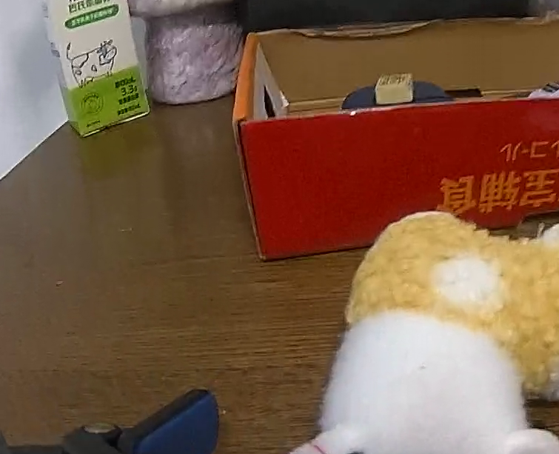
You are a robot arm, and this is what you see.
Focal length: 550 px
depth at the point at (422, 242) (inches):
5.6
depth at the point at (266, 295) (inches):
9.6
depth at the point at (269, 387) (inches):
7.8
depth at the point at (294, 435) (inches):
6.9
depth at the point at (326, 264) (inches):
10.2
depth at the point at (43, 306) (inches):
10.5
